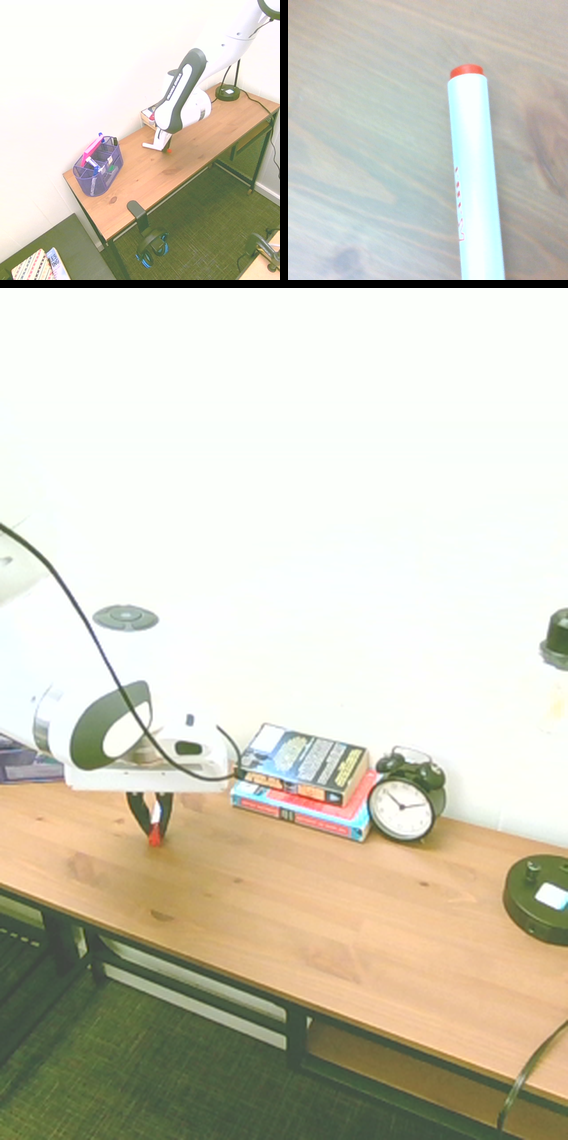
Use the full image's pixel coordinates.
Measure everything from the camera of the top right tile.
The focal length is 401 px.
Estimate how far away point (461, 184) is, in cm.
16.1
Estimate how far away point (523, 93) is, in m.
0.181
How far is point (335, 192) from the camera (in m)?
0.175
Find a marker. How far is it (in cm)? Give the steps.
Position in the image: (475, 192)
Opposite edges: (455, 193), (496, 190)
Apparent size = sqrt((496 - 455)^2 + (193 - 190)^2) = 41 px
Actual size ≈ 1.6 cm
Distance = focal length * actual size / apparent size = 401 * 1.6 / 41 = 15.6 cm
